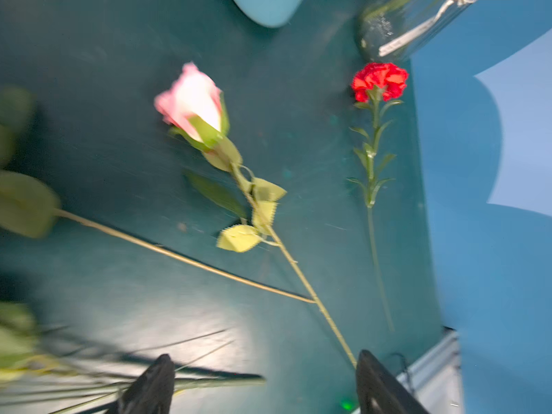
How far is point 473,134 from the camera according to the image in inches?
17.03

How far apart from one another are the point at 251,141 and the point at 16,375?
0.256 m

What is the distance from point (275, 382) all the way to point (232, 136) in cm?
26.8

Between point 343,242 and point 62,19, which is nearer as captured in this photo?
point 62,19

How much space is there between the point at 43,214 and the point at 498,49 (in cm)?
62.2

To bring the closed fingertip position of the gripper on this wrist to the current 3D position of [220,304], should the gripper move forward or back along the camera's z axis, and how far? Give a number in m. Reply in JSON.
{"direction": "forward", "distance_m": 0.141}

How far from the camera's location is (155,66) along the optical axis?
0.218m

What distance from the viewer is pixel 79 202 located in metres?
0.178

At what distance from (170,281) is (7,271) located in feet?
0.361

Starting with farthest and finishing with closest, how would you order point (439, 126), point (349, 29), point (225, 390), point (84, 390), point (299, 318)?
1. point (439, 126)
2. point (349, 29)
3. point (299, 318)
4. point (225, 390)
5. point (84, 390)

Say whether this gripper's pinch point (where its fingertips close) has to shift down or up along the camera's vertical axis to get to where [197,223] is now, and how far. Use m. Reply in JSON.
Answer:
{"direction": "up", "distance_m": 0.041}

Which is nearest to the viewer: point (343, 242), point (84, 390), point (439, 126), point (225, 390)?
point (84, 390)

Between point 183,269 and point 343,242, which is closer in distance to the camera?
point 183,269

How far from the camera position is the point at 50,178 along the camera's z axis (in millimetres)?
170

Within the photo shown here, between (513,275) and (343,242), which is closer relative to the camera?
(343,242)

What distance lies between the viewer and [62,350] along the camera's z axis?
0.163 metres

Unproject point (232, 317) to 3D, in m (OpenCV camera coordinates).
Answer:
(-0.047, 0.111, 0.239)

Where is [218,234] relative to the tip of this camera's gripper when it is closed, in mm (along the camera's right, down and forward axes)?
(-55, -29, 146)

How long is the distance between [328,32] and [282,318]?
1.209 feet

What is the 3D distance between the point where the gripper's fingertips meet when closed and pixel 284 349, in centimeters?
20.7

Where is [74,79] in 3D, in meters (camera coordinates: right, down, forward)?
(-0.161, -0.095, 0.184)

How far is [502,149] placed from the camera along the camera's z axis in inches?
15.97

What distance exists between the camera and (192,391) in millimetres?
211

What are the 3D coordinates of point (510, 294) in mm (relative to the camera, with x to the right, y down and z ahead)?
(389, 136, 395)

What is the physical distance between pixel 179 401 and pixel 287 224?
0.658ft

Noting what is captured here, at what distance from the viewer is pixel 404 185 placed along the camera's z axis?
1.411ft

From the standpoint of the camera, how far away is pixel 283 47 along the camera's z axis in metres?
0.301
